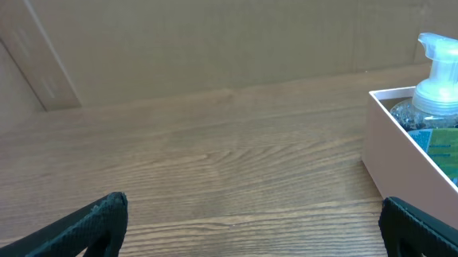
Depth-wise, along the approach, the bottle at (441,121) lies in front of the fingers by 0.13 m.
Taken left-right from the claw, the bottle at (441,121) is located 0.17 m right.
